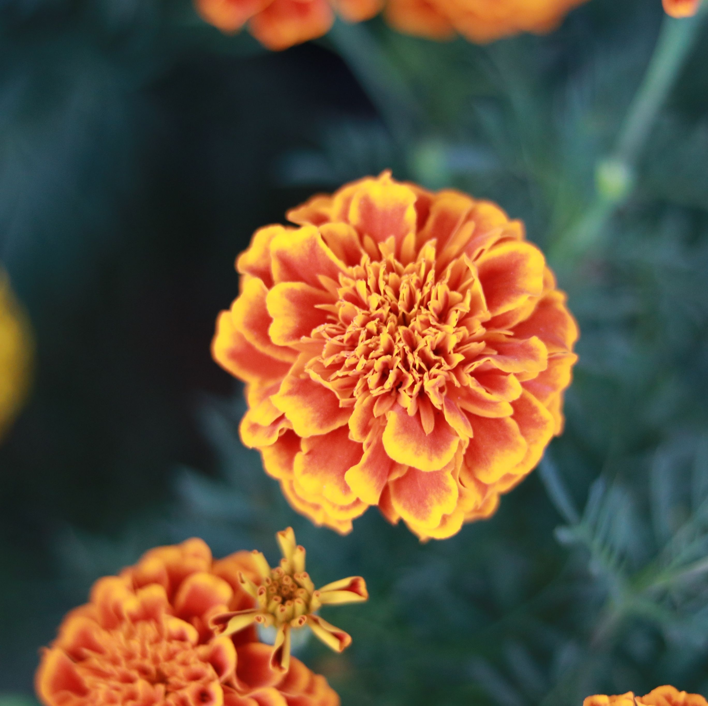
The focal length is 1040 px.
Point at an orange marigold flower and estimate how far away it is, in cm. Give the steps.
Position in the image: (396, 354)
Edge pixels: (297, 209), (495, 506)
Size in the image = √((495 − 297)² + (506 − 209)²) = 357 px
Physical size ≈ 4.9 cm
Distance = focal length × physical size / size in the image = 1040 × 4.9 / 357 = 14.3 cm
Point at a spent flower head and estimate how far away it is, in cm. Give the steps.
Position in the image: (291, 600)
Edge pixels: (212, 619), (367, 598)
Size in the image = √((367 − 212)² + (619 − 598)²) = 156 px
Physical size ≈ 2.0 cm
Distance = focal length × physical size / size in the image = 1040 × 2.0 / 156 = 13.3 cm
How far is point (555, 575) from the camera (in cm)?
20.1
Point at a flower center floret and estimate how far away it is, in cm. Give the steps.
Position in the image: (402, 330)
Edge pixels: (311, 369), (478, 291)
Size in the image = √((478 − 311)² + (369 − 291)²) = 184 px
Physical size ≈ 2.5 cm
Distance = focal length × physical size / size in the image = 1040 × 2.5 / 184 = 14.1 cm
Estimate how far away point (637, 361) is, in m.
0.202
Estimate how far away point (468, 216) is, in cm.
15.0
